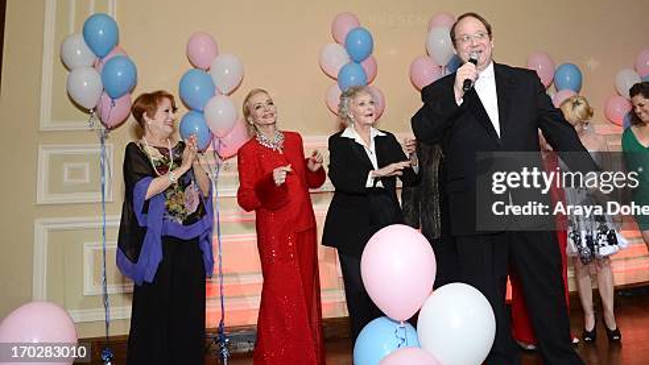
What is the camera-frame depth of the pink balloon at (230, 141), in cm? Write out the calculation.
Opposite edges: (213, 149), (245, 123)
Physical size across the view ≈ 28.4 cm
Size in pixels = √((245 − 213)² + (149 − 123)²) = 41 px
Focal length ≈ 630 px
Depth = focal length × physical size / size in pixels = 630 × 28.4 / 41 = 436.4 cm
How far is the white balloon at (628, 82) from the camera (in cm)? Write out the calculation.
Opposite edges: (634, 69), (618, 93)
Physical size across the view ≈ 24.6 cm
Size in pixels = √((634 − 618)² + (93 − 69)²) = 29 px
Depth = focal length × physical size / size in pixels = 630 × 24.6 / 29 = 534.4 cm
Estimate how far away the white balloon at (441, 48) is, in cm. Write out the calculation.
Opposite edges: (440, 26), (440, 65)
Physical size across the view ≈ 29.3 cm
Size in pixels = 65 − 26 = 39 px
Depth = focal length × physical size / size in pixels = 630 × 29.3 / 39 = 473.3 cm
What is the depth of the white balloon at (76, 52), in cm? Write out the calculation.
Opposite edges: (74, 33), (74, 69)
Physical size across the view ≈ 24.2 cm
Size in pixels = 69 − 33 = 36 px
Depth = focal length × physical size / size in pixels = 630 × 24.2 / 36 = 423.5 cm
